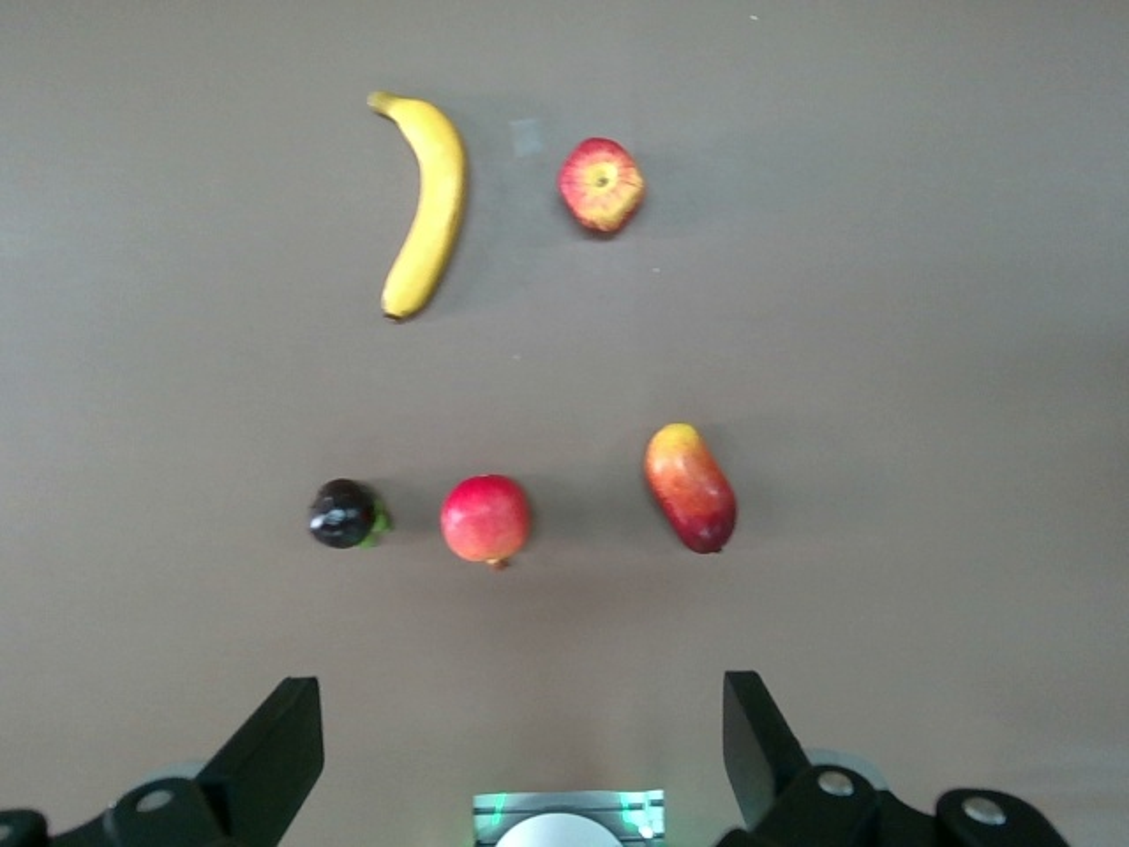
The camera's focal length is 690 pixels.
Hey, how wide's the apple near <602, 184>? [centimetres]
Roughly 6.7 cm.
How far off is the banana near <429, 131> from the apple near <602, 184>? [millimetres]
I'd say 153 mm.
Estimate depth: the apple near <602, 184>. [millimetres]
About 547 mm.
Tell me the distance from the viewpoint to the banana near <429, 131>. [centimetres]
Depth: 56.7 cm.
